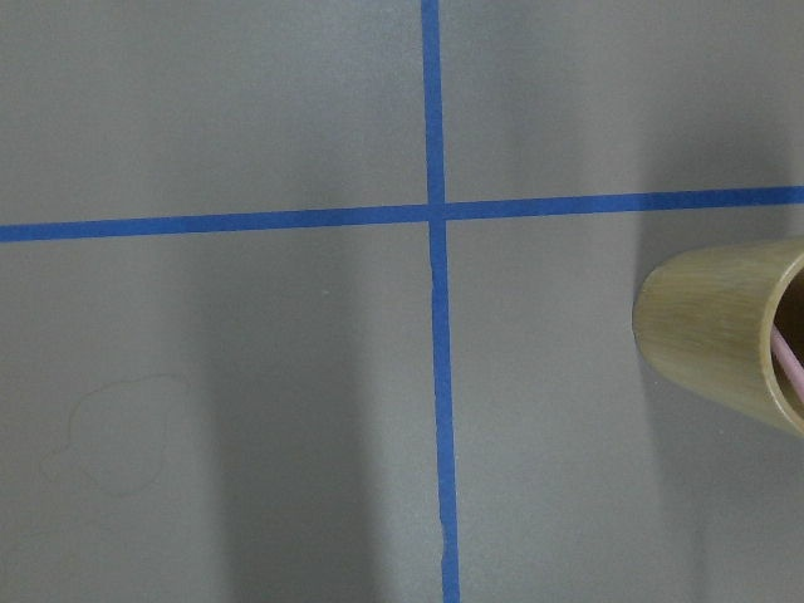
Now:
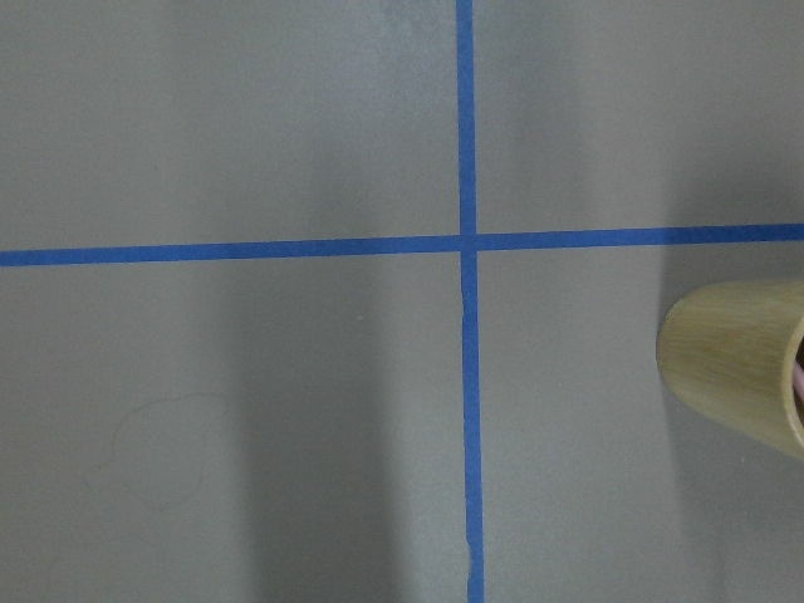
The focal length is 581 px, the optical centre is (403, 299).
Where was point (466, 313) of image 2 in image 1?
[436, 286]
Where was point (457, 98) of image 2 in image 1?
[423, 59]
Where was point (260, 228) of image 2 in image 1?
[218, 200]
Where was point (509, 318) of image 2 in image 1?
[480, 290]
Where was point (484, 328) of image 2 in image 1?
[455, 301]
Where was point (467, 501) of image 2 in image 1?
[440, 480]
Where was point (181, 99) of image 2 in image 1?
[131, 64]
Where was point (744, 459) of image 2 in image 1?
[722, 430]
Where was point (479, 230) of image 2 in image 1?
[447, 199]
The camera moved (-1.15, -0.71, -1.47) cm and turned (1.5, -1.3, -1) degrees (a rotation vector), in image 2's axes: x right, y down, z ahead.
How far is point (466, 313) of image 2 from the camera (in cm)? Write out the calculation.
Same point in image 1: (436, 286)
Lens distortion: small
With the camera's turn undone = (436, 286) rotated by (-1.5, 1.3, 1) degrees = (449, 302)
Parallax in x = 449 - 466 = -17 px
Pixels from centre = 449 - 403 = 46 px
Depth = (focal length * move right - pixels from centre * move ahead) / parallax = (581 * (-1.15) - 46 * (-1.47)) / (-17) = (-668.15 - (-67.62)) / (-17) = -600.53 / (-17) = 35.3 cm
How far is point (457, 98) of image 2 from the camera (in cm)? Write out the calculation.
Same point in image 1: (423, 59)
Lens distortion: small
With the camera's turn undone = (423, 59) rotated by (-1.5, 1.3, 1) degrees = (440, 77)
Parallax in y = 77 - 98 = -21 px
Pixels from centre = 77 - 299 = -222 px
Depth = (focal length * move down - pixels from centre * move ahead) / parallax = (581 * (-0.71) - (-222) * (-1.47)) / (-21) = (-412.51 - 326.34) / (-21) = -738.85 / (-21) = 35.2 cm
